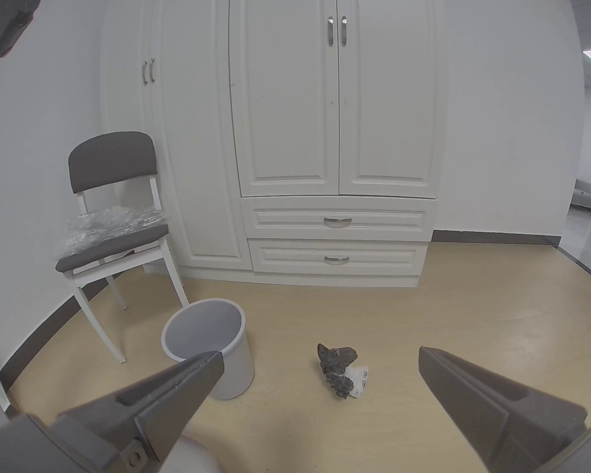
Q: Can you tell me which is farther away, the surface at (278,263) or the surface at (161,234)?
A: the surface at (278,263)
Q: Can you tell me which is farther away, the surface at (244,220) or the surface at (293,428)?
A: the surface at (244,220)
Q: Can you tell me which is farther away, the surface at (376,415) or the surface at (310,258)?
A: the surface at (310,258)
